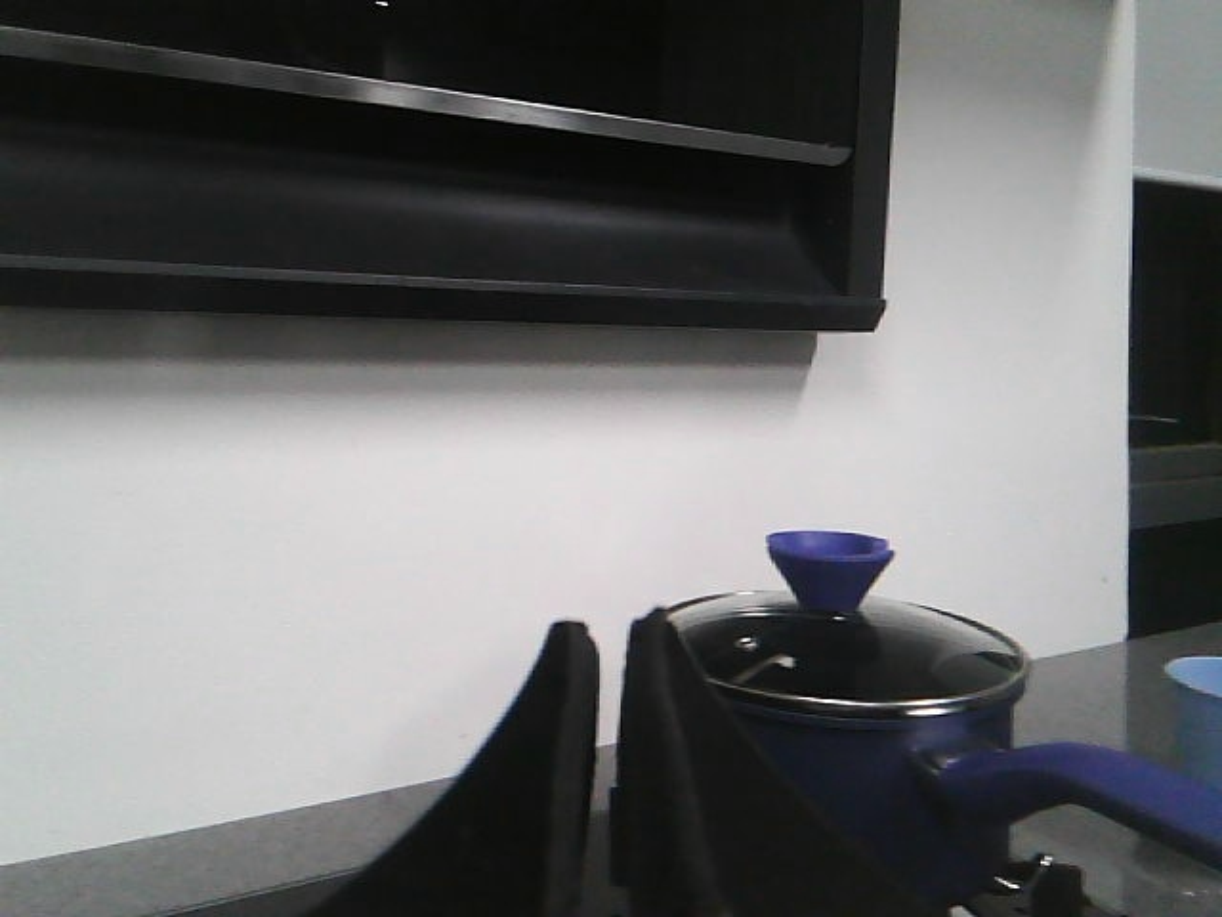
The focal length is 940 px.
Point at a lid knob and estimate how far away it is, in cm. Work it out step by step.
Position in the image: (829, 568)
Edge pixels: (781, 572), (881, 572)
Apparent span = 881 - 781 = 100 px
Physical span ≈ 4.4 cm
Depth = focal length * physical span / apparent span = 940 * 4.4 / 100 = 41.4 cm
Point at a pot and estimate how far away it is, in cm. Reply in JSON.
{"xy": [881, 702], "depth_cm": 37.1}
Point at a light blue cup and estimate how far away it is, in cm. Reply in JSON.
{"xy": [1194, 673], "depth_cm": 56.8}
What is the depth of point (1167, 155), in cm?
101.0
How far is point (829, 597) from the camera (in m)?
0.434
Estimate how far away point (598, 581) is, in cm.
66.2
